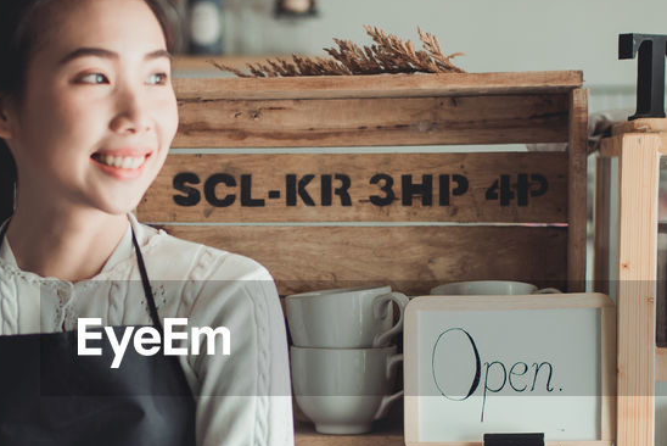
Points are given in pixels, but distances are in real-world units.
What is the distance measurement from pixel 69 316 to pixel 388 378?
1.55 ft

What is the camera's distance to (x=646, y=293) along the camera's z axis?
53.5 inches

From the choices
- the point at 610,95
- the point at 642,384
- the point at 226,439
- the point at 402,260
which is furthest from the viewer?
the point at 610,95

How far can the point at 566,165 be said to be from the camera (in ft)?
5.25

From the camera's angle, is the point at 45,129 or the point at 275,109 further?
the point at 275,109

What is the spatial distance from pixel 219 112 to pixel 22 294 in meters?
0.56

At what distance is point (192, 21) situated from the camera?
3.42 metres

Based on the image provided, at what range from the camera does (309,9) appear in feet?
11.3

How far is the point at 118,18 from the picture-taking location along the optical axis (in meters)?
1.12

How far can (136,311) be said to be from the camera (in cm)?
113

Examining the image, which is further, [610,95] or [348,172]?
[610,95]

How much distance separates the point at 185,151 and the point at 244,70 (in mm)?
1631

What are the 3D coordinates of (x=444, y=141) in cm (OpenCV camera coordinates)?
(15, -11, 161)

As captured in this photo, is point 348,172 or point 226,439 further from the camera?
point 348,172

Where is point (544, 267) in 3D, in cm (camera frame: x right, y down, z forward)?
(29, 6, 161)

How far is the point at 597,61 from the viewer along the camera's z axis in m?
3.49

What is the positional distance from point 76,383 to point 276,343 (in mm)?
200

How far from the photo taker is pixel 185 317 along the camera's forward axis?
1120mm

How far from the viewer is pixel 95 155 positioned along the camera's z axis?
1.10m

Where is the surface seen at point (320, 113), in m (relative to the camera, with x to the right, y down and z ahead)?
(-0.02, -0.15, 1.62)

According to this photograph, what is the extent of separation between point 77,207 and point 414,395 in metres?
0.49

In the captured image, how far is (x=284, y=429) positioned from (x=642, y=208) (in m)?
0.53

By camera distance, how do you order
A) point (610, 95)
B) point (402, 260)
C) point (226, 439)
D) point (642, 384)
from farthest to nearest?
point (610, 95) > point (402, 260) > point (642, 384) > point (226, 439)
